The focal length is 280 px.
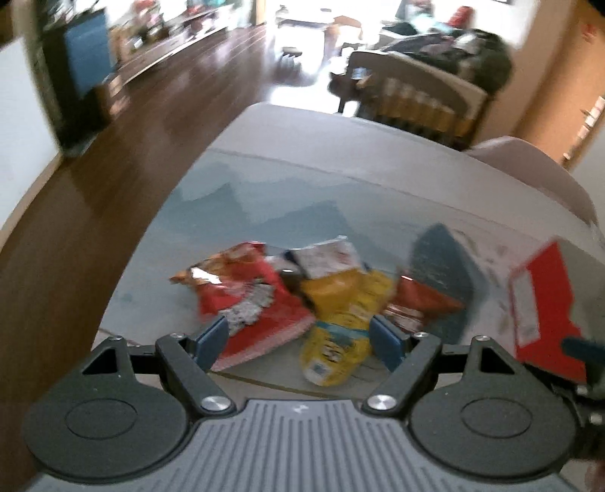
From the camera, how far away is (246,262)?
0.26 m

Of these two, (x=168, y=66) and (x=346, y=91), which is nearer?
(x=346, y=91)

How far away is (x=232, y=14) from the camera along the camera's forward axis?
2.94 metres

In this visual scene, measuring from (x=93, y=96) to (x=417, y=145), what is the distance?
6.854 ft

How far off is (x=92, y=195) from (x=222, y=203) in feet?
4.64

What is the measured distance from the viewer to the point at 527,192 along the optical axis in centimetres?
48.1

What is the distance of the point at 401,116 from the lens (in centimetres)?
171.2

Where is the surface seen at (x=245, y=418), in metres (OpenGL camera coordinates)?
(-0.012, -0.037, -0.054)

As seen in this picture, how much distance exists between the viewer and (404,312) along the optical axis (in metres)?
0.23

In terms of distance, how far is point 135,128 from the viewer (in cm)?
161.1

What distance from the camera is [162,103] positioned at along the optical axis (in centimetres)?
182.6

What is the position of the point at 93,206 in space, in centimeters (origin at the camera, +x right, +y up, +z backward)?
(-110.7, 24.5, -120.5)

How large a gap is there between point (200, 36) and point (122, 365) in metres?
3.69

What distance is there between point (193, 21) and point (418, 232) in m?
3.53

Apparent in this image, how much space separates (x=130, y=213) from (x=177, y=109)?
1.03 metres

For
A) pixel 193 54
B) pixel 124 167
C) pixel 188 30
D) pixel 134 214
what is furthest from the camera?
pixel 193 54

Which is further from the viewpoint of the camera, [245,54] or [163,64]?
[245,54]

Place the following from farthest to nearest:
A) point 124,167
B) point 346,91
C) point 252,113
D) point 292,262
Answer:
point 124,167 → point 346,91 → point 252,113 → point 292,262

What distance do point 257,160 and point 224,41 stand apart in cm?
380.6

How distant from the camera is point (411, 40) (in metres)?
1.50

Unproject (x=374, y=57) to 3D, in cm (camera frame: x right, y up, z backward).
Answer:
(24.5, 64.5, -75.3)

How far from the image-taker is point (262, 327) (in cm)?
23.7

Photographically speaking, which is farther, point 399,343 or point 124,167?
point 124,167
